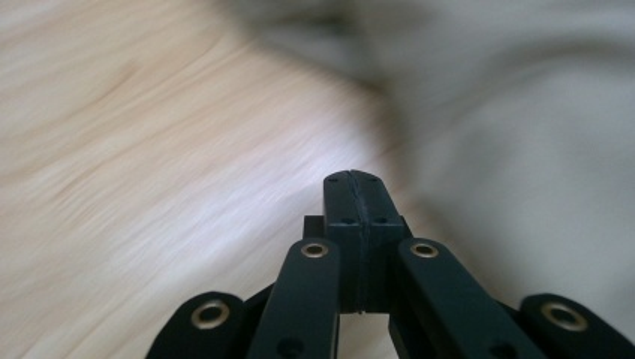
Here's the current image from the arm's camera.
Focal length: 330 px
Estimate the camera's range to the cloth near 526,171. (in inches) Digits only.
4.9
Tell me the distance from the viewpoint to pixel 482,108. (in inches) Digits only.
5.4
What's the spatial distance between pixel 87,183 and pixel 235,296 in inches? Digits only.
4.0
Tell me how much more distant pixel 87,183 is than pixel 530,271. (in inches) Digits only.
1.0
